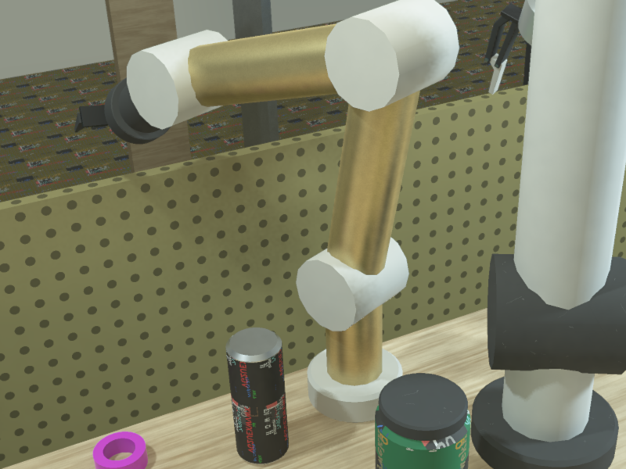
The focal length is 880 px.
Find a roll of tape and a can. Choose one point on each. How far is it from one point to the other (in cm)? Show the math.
Roll of tape: pixel (119, 446), depth ≈ 89.2 cm
Can: pixel (258, 395), depth ≈ 82.6 cm
Offset across the image ≈ 15.9 cm
Depth offset = 89.2 − 82.6 = 6.6 cm
Distance = √(offset across the image² + depth offset²) = √(15.9² + 6.6²) = 17.2 cm
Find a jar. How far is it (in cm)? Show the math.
Location: (422, 424)
Edge pixels: (375, 420), (470, 420)
Size in the image = 470 − 375 = 95 px
Physical size ≈ 8.2 cm
Depth = focal length × physical size ÷ size in the image = 880 × 8.2 ÷ 95 = 76.0 cm
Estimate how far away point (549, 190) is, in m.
0.72
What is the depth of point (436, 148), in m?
1.27
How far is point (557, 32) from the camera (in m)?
0.66
